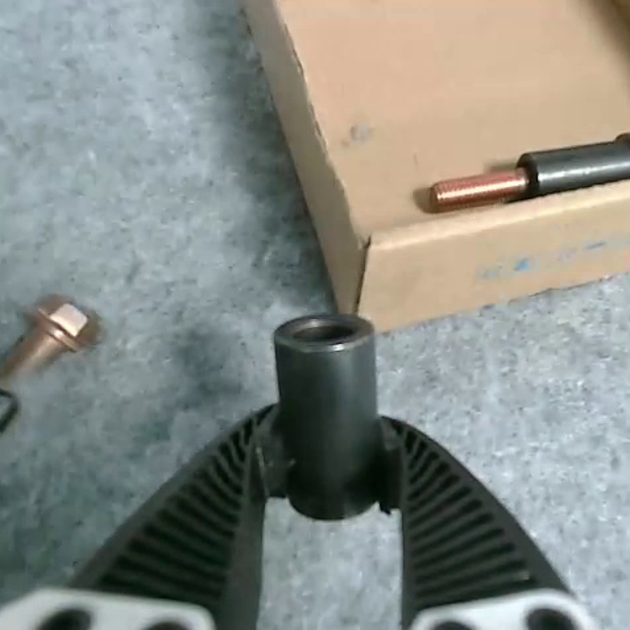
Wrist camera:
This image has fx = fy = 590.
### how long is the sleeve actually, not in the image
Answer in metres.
My estimate is 0.039 metres.

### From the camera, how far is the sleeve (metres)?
0.105 metres or so.

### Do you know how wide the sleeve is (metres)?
Roughly 0.019 metres.

